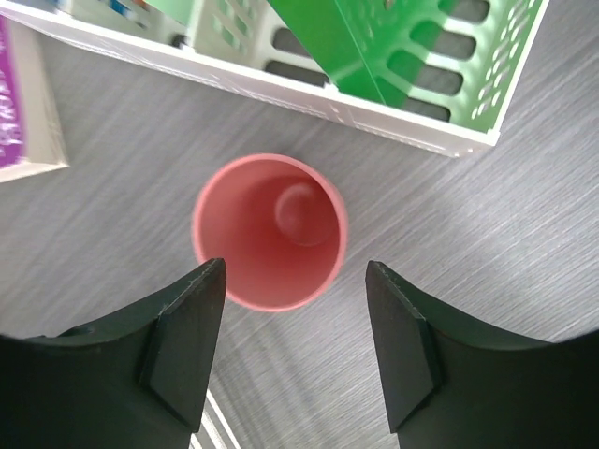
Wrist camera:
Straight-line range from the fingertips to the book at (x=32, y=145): 10.5 inches.
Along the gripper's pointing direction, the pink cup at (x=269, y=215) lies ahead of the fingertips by 3.9 inches.
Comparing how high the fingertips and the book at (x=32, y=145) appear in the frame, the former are lower.
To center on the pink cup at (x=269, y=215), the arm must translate left.
